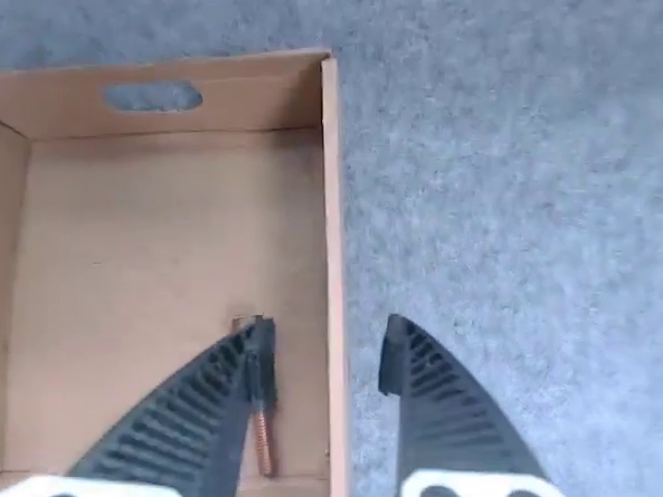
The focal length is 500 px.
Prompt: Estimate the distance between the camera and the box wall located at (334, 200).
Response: around 18.6 centimetres

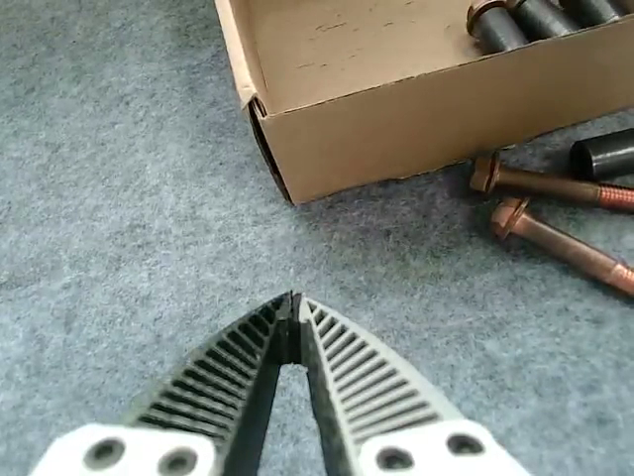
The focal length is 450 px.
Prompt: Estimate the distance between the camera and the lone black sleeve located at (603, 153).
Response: around 17.0 centimetres

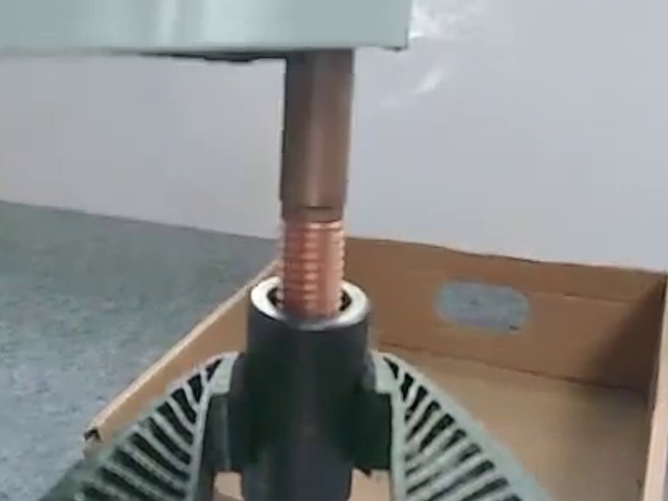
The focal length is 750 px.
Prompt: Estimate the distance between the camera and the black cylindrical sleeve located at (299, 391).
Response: around 11.0 centimetres

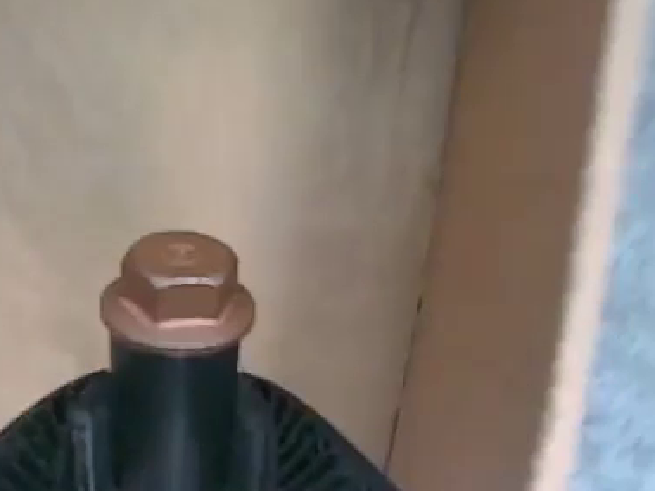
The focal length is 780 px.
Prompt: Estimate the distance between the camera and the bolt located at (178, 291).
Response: around 10.0 centimetres

